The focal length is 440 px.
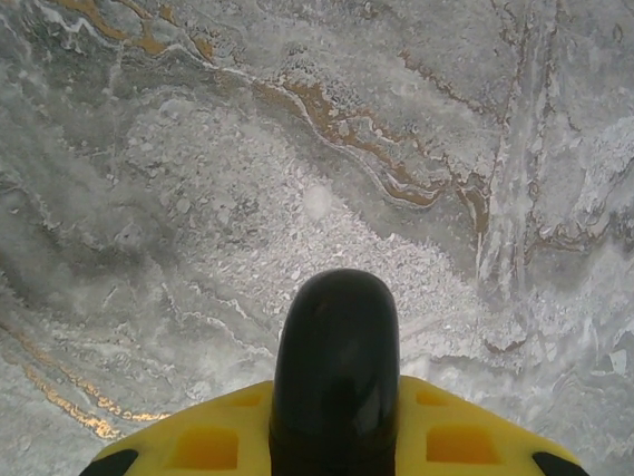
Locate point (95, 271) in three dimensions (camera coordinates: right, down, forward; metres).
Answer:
(-0.059, 0.009, 0.118)

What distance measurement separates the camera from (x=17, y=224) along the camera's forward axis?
0.107 metres

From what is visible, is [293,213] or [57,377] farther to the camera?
[293,213]

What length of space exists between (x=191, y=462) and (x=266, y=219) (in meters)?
0.089

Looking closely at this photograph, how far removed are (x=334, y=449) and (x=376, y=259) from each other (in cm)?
11.8

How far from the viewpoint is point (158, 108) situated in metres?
0.123

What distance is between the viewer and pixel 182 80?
126 millimetres

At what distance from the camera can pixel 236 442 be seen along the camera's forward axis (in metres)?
0.066

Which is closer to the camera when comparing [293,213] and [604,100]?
[293,213]

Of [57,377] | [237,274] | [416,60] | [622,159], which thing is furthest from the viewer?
[622,159]

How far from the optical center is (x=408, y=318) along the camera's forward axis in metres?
0.188

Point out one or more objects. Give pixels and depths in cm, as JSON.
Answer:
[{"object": "charging case", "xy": [335, 352], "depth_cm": 6.4}, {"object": "marble table", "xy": [132, 197], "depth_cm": 12.1}]

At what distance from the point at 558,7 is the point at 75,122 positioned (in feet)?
0.815

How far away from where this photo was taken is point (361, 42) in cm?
16.1

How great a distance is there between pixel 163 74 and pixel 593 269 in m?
0.289

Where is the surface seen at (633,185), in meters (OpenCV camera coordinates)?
(0.231, -0.038, 0.311)

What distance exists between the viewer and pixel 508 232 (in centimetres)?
22.6

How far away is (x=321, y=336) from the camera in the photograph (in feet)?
0.216
